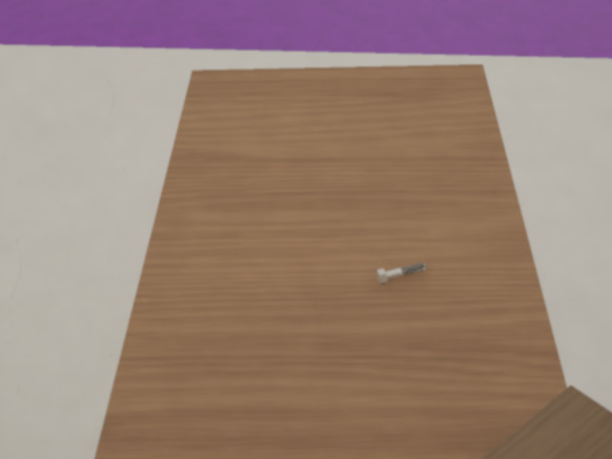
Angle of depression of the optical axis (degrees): 38°
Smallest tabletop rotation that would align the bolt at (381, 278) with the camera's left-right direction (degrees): 18°
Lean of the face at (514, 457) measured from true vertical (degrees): 90°
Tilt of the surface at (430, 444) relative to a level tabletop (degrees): 0°
